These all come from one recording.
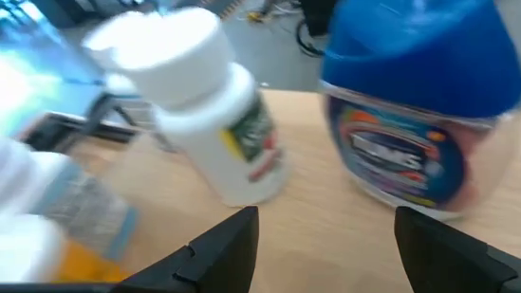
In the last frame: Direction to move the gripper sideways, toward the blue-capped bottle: right.
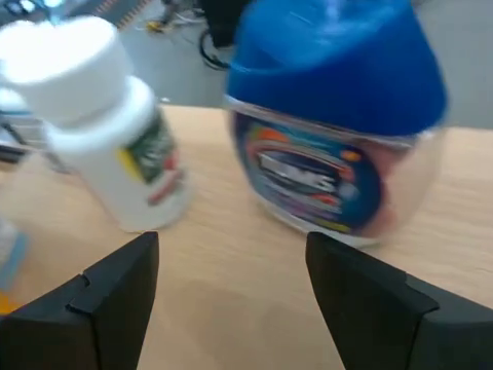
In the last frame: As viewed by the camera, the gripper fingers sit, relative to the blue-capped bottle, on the left.
